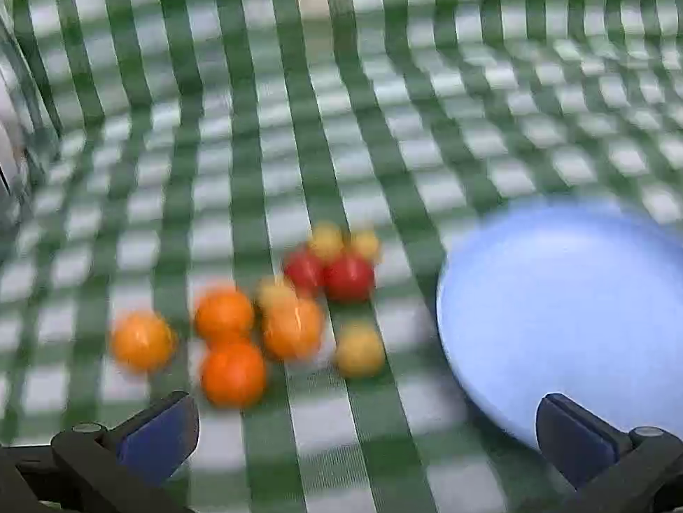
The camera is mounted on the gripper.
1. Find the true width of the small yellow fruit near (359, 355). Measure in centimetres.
About 2.9 cm, judging by the image.
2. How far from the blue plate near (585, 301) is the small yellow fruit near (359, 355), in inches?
That's roughly 6.2 in.
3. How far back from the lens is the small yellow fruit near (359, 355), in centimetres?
29.7 cm.
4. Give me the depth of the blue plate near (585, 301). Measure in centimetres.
About 32.8 cm.
